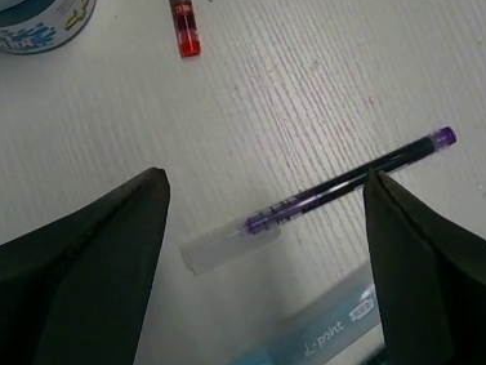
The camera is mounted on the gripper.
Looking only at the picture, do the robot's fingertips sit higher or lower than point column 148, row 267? The robot's fingertips are higher in the picture.
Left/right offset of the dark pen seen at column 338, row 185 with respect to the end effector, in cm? Should be 3.1 centimetres right.
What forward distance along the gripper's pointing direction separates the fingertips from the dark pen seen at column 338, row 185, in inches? Something like 2.0 inches.
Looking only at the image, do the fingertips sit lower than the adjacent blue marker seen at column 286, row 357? No.
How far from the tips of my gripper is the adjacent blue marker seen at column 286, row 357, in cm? I'd put it at 11.2 centimetres.
